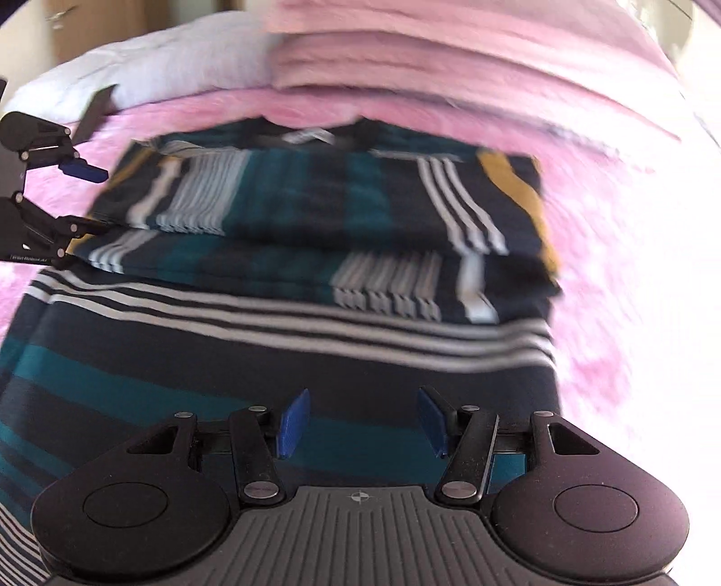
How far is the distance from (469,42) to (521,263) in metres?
0.328

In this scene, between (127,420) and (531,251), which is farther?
(531,251)

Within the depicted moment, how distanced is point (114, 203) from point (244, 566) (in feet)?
1.206

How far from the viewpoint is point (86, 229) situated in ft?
0.814

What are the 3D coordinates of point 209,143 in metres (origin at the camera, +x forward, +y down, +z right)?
(0.345, -0.209, -0.172)

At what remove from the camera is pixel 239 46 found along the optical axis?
0.406 meters

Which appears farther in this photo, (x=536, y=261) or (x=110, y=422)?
(x=536, y=261)

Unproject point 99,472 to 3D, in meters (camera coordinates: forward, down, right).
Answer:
(0.052, 0.034, -0.054)

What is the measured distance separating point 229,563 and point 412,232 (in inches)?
9.58

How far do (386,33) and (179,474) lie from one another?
0.512 m

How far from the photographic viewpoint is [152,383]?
0.184m

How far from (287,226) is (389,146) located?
175 mm

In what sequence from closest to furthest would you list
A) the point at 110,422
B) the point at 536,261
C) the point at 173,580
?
the point at 173,580 → the point at 110,422 → the point at 536,261

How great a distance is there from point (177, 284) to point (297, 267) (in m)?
0.096

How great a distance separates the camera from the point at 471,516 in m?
0.049

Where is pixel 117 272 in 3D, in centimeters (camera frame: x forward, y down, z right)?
(24.2, -3.8, -20.4)

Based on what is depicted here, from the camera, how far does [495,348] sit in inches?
7.91

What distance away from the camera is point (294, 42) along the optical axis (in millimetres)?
391

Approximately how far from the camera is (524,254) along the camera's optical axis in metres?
0.242

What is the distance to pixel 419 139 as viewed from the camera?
1.145 ft

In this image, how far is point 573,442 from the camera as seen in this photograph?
0.231 feet

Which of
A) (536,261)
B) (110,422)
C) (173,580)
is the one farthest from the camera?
(536,261)

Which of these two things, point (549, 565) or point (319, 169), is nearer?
point (549, 565)
